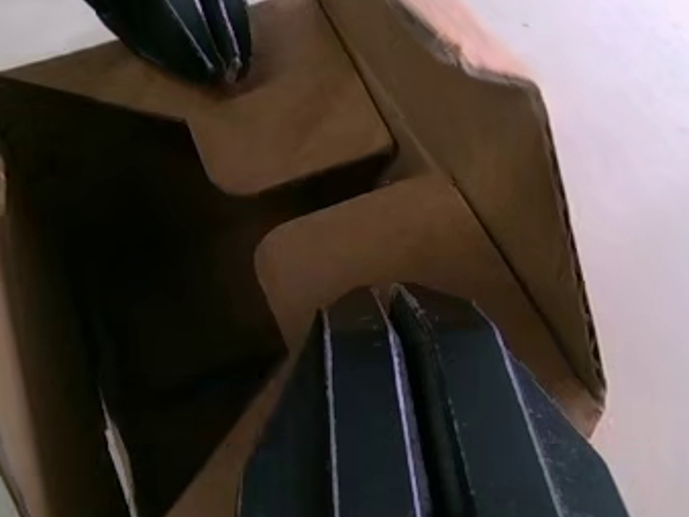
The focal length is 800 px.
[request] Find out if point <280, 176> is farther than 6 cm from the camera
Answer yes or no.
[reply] yes
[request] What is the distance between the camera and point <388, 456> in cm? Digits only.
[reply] 6.4
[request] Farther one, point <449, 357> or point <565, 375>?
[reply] point <565, 375>
